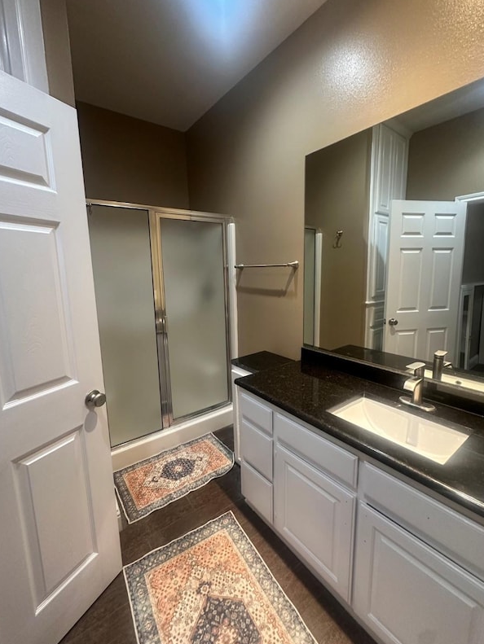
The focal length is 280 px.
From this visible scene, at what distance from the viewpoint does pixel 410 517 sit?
868 mm

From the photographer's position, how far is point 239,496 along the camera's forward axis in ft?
5.93

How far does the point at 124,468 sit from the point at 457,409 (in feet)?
6.87

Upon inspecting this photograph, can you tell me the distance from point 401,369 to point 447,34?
1.38m

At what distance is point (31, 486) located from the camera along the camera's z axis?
3.19 feet

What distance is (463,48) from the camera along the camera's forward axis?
101cm

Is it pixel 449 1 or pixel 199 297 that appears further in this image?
pixel 199 297

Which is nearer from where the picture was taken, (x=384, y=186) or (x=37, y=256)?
(x=37, y=256)

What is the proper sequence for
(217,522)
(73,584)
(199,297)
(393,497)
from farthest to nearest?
(199,297), (217,522), (73,584), (393,497)

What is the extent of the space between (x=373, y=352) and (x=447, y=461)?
670 mm

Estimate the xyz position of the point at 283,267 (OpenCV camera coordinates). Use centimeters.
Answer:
(29, -38, 192)

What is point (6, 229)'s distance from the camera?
0.86 meters

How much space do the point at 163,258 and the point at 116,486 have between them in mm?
1629

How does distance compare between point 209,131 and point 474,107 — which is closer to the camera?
point 474,107

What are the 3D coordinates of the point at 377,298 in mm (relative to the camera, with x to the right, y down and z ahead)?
(708, -127, 1447)

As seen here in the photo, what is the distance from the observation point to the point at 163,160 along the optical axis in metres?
2.63

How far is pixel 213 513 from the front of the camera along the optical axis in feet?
5.54

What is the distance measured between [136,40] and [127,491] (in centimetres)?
279

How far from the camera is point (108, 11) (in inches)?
55.8

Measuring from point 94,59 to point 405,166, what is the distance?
2008 millimetres

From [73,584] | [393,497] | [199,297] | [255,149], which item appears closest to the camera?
[393,497]

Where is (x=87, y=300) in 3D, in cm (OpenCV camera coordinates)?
(-61, -9, 110)

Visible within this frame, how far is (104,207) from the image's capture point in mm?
1815
